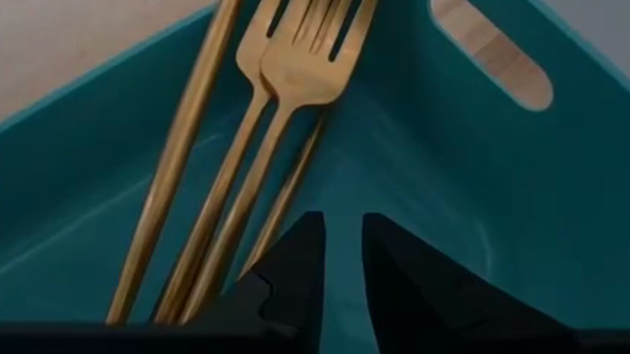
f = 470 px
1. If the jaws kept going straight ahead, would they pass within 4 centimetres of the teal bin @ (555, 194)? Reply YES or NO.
NO
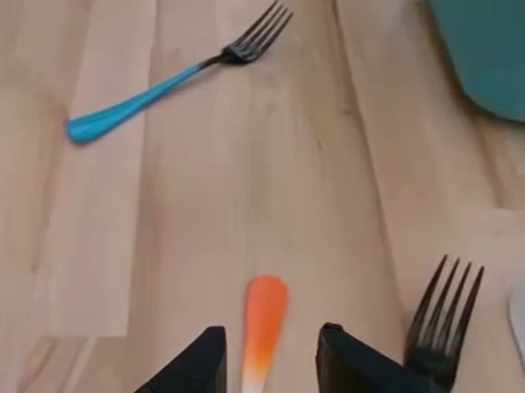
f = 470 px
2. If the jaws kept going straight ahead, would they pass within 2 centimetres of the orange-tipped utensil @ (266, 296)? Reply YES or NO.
NO
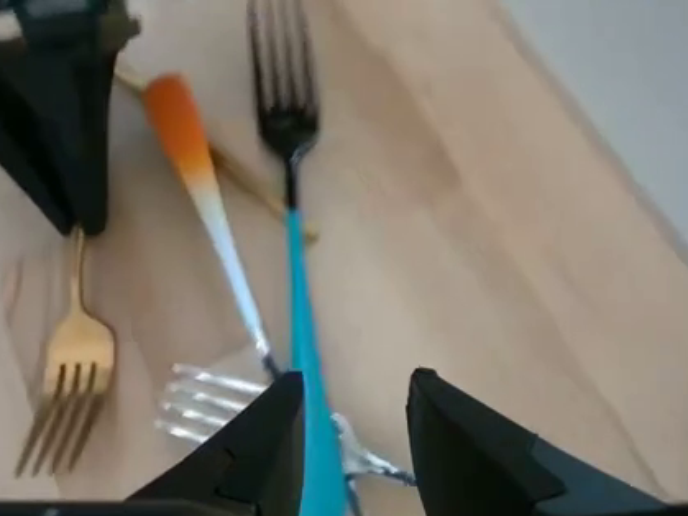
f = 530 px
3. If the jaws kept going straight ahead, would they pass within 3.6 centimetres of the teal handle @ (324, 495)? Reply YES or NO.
NO
